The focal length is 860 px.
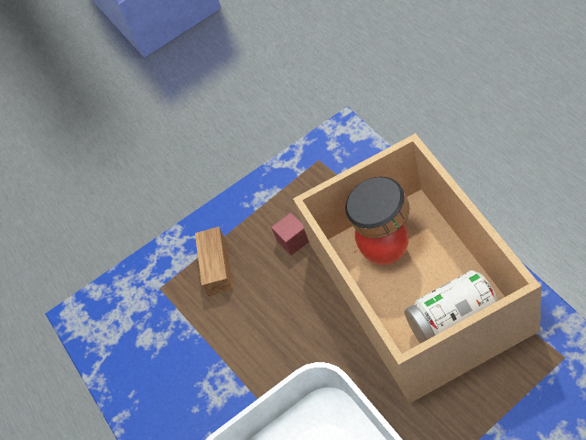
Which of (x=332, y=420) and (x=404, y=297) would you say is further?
(x=404, y=297)

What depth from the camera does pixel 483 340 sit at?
3.616 ft

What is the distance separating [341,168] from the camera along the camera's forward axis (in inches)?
54.71

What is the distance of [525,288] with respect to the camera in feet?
3.496

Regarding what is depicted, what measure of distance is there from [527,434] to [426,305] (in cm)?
20.2

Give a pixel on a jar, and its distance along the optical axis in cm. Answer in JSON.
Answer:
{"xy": [450, 305], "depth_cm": 112.6}

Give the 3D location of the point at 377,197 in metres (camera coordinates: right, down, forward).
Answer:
(0.117, -0.031, 1.192)

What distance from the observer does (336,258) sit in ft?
3.774

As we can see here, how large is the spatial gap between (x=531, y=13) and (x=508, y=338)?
58.34 inches

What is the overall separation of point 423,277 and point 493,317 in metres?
0.187

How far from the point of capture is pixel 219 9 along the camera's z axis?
8.782 ft

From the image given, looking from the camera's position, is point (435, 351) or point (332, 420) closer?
point (435, 351)

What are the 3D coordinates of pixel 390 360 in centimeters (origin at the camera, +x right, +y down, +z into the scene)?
(12.4, 17.9, 110.2)

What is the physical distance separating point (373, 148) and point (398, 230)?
0.739 feet

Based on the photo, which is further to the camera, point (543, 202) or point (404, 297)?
point (543, 202)

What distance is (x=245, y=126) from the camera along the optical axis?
2.372 meters

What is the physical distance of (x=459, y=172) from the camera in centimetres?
212.6

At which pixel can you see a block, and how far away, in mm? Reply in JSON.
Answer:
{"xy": [290, 234], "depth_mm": 1289}

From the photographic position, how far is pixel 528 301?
107.8 centimetres

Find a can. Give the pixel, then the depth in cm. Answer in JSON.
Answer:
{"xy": [377, 207], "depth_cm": 118.2}
